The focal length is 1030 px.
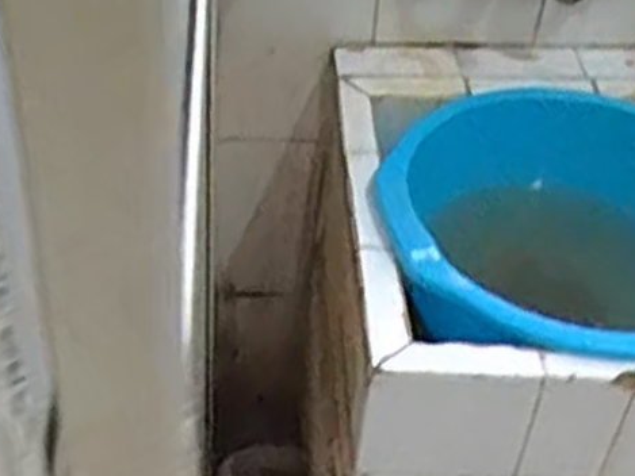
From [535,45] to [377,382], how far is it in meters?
0.600

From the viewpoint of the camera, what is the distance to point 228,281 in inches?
65.90

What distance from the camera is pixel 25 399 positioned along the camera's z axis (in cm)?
30.2

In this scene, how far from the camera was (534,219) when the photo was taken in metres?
1.199

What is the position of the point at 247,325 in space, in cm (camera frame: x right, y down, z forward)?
(-11.8, 14.2, 171.6)

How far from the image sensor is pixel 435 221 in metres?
1.196

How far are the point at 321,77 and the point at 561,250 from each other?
0.422m

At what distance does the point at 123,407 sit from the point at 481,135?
904 millimetres

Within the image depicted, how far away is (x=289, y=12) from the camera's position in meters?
1.302

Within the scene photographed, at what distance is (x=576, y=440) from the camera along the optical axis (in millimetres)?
1032

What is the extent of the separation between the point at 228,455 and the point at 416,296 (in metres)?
0.838

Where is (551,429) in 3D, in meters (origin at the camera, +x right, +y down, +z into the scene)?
(0.220, 0.179, 1.014)

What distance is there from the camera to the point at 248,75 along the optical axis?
1.377 meters

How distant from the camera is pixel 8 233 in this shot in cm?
26.9

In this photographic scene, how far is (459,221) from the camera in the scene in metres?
1.200

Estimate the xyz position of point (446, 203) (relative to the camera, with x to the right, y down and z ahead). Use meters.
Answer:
(0.146, -0.041, 1.196)
